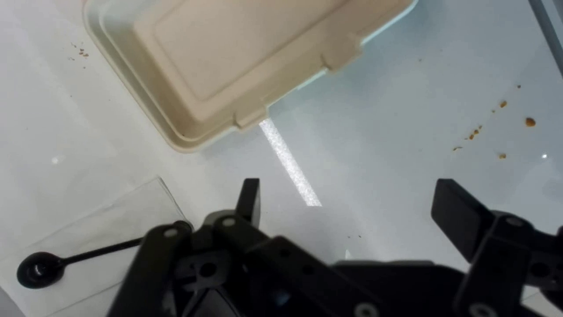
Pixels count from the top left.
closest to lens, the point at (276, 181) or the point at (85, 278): The point at (276, 181)
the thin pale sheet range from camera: 329 millimetres
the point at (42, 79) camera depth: 308 millimetres
